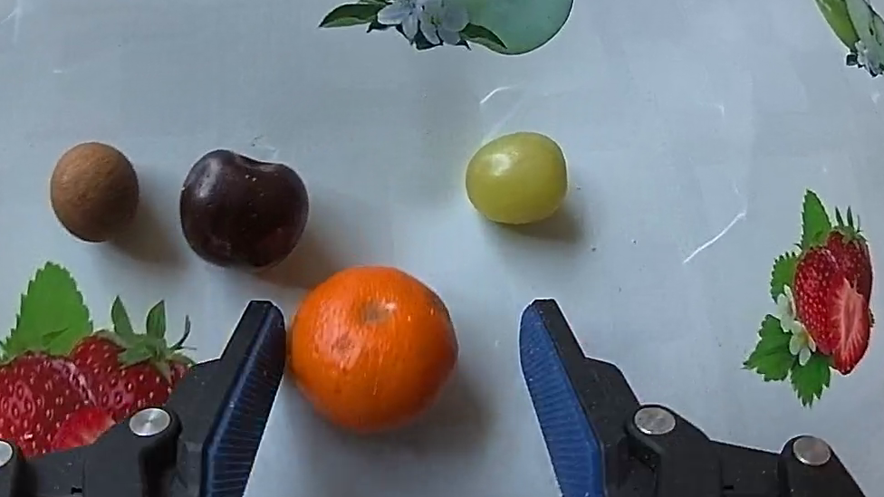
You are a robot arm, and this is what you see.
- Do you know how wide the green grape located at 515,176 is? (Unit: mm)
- Just about 26mm.
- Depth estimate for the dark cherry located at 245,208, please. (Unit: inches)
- That's 4.5in.
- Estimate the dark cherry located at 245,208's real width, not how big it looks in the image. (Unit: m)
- Just about 0.028m.
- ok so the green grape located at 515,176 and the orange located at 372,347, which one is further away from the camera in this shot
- The green grape, by depth.
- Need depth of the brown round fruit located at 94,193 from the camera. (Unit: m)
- 0.108m or so.
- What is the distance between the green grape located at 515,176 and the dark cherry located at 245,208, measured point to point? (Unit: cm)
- That's roughly 6.6cm.
